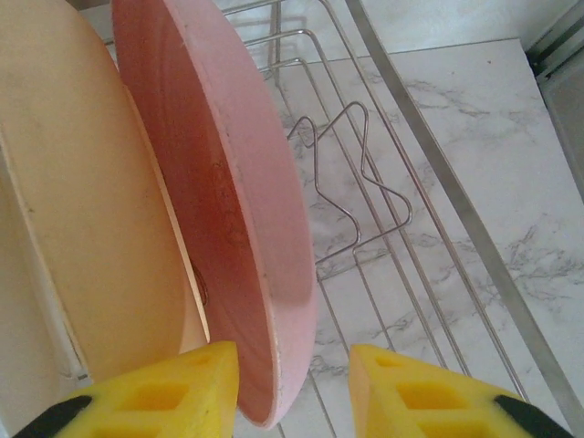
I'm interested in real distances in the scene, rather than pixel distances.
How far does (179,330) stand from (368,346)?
0.155 ft

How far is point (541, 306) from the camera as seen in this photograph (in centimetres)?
29.1

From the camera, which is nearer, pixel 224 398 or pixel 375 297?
pixel 224 398

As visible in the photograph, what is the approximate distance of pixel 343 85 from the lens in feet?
1.04

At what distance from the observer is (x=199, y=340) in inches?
4.01

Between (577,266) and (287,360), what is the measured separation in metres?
0.32

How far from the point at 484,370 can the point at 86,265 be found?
0.30 m

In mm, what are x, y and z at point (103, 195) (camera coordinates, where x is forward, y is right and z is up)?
(79, -42, 6)

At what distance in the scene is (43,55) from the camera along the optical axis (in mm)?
82

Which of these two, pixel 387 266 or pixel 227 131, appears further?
pixel 387 266

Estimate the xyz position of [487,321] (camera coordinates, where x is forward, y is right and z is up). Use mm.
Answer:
(272, 150, -76)

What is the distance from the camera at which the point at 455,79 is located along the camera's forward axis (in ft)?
1.09

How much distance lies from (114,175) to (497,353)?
304mm

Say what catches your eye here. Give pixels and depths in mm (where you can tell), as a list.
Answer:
- pink-red plate (227, 182)
- yellow plate (82, 182): 76 mm

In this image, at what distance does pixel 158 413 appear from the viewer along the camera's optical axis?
2.34 inches

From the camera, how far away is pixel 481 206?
305 mm

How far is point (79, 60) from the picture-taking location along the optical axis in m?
0.09

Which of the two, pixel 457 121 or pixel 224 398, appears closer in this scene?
pixel 224 398
